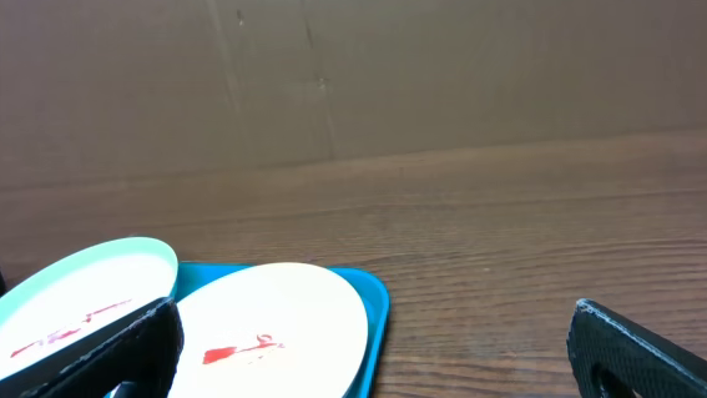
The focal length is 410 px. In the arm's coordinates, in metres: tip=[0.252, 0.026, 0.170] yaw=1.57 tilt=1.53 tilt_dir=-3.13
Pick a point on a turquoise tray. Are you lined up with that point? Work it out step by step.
Turquoise tray: at (197, 273)
Where the gripper would land if lowered vertically: below the picture
Gap right in the picture ≈ -0.209 m
Gap up in the picture ≈ 0.248 m
Picture right, in the arm's axes = (cos(yaw), sin(yaw)) = (cos(1.57), sin(1.57)) = (0.001, 1.000)
Picture up, in the arm's axes = (-sin(yaw), cos(yaw)) = (-1.000, 0.001)
Move = gap right × picture right + gap up × picture up = -0.209 × (0.001, 1.000) + 0.248 × (-1.000, 0.001) = (-0.248, -0.209) m
New position = tip + move = (0.252, 0.026) + (-0.248, -0.209) = (0.004, -0.183) m
Length of the move = √((-0.248)² + (-0.209)²) = 0.324 m
Lined up (within 0.02 m)? 0.324 ≥ 0.02, so no
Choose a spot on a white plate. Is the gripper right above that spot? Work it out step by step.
White plate: at (274, 323)
Where the gripper would land if lowered vertically: below the picture
Gap right in the picture ≈ -0.111 m
Gap up in the picture ≈ 0.173 m
Picture right, in the arm's axes = (cos(yaw), sin(yaw)) = (cos(1.57), sin(1.57)) = (0.001, 1.000)
Picture up, in the arm's axes = (-sin(yaw), cos(yaw)) = (-1.000, 0.001)
Move = gap right × picture right + gap up × picture up = -0.111 × (0.001, 1.000) + 0.173 × (-1.000, 0.001) = (-0.173, -0.111) m
New position = tip + move = (0.252, 0.026) + (-0.173, -0.111) = (0.079, -0.085) m
Length of the move = √((-0.173)² + (-0.111)²) = 0.206 m
Lined up (within 0.02 m)? 0.206 ≥ 0.02, so no
